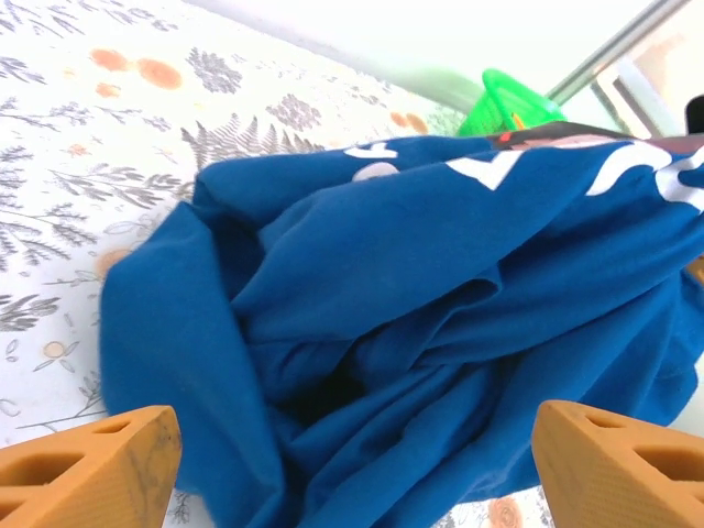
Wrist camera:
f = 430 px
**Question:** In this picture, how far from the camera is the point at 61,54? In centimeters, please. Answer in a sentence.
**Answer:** The point at 61,54 is at a depth of 33.5 centimetres.

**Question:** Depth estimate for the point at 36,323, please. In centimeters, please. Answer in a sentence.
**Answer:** The camera sees the point at 36,323 at a depth of 23.7 centimetres.

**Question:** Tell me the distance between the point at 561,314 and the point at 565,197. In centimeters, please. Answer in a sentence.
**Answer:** Measured in 3D, the distance from the point at 561,314 to the point at 565,197 is 4.6 centimetres.

